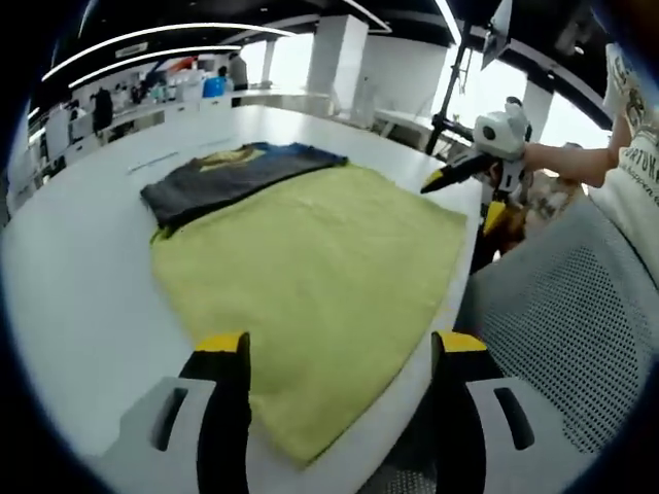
the surface at (391, 177) ↔ the surface at (477, 282) distance = 0.256 m
the surface at (476, 215) ↔ the surface at (387, 342) distance = 0.328 m
the surface at (200, 90) ↔ the surface at (184, 93) distance = 0.189 m
the surface at (387, 342) distance to camera = 0.146 m
